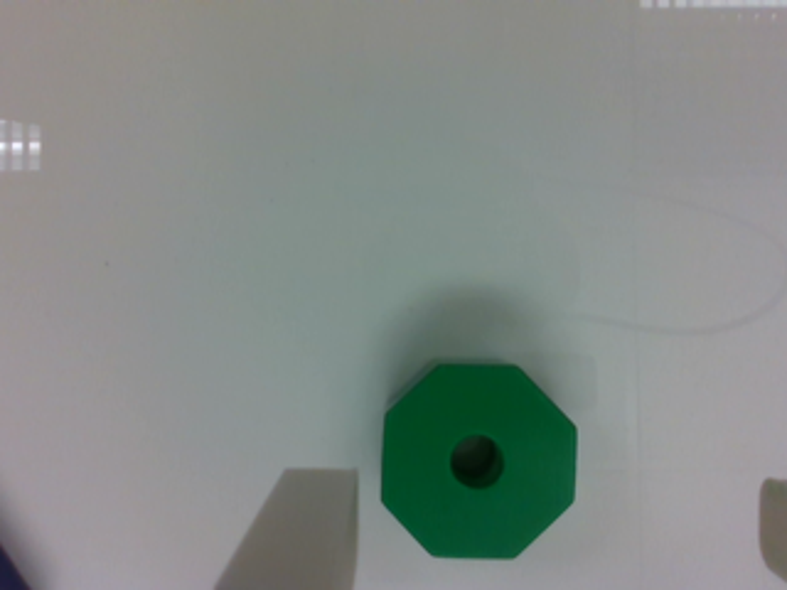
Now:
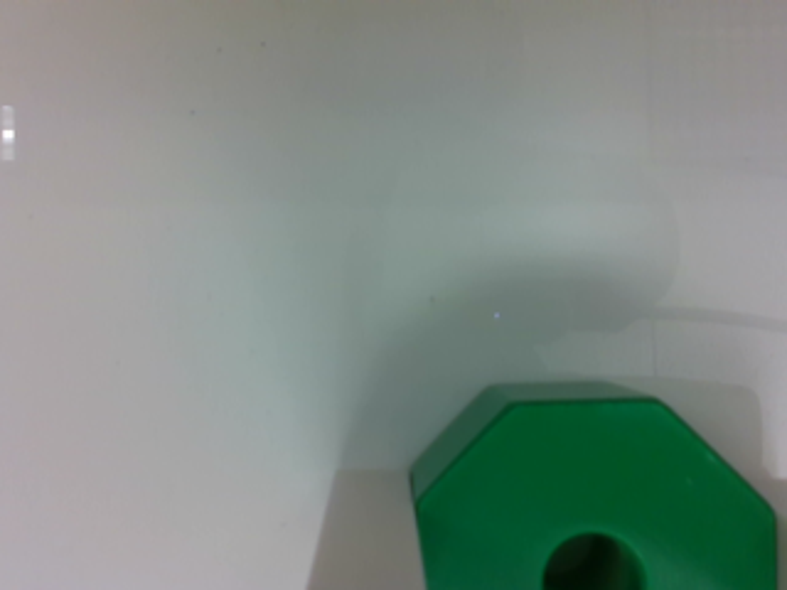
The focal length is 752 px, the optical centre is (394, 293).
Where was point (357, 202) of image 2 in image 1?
[362, 256]
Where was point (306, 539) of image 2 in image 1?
[331, 449]
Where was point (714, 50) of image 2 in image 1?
[568, 169]
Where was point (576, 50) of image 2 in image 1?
[488, 169]
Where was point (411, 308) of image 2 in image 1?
[393, 317]
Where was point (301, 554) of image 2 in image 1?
[328, 458]
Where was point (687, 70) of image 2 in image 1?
[552, 181]
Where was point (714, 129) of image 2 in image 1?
[567, 215]
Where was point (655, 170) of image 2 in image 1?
[533, 238]
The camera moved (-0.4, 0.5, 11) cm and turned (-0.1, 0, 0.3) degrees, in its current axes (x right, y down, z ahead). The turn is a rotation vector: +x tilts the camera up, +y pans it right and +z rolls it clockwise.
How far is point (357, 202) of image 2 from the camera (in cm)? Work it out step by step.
Same point in image 1: (362, 256)
Lens distortion: small
Corrected for the turn = (362, 256) rotated by (0.1, 0, -0.3) degrees = (362, 255)
Parallax in y = 255 − 202 = 53 px
Pixels from centre = 255 − 293 = -38 px
Depth = (focal length × move down − pixels from centre × move ahead) / parallax = (752 × 0.5 − (-38) × 11) / 53 = (376 − (-418)) / 53 = 794 / 53 = 15.0 cm
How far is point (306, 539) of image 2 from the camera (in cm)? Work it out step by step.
Same point in image 1: (331, 449)
Lens distortion: small
Corrected for the turn = (331, 449) rotated by (0.1, 0, -0.3) degrees = (332, 448)
Parallax in y = 448 − 539 = -91 px
Pixels from centre = 448 − 293 = 155 px
Depth = (focal length × move down − pixels from centre × move ahead) / parallax = (752 × 0.5 − 155 × 11) / (-91) = (376 − 1705) / (-91) = -1329 / (-91) = 14.6 cm
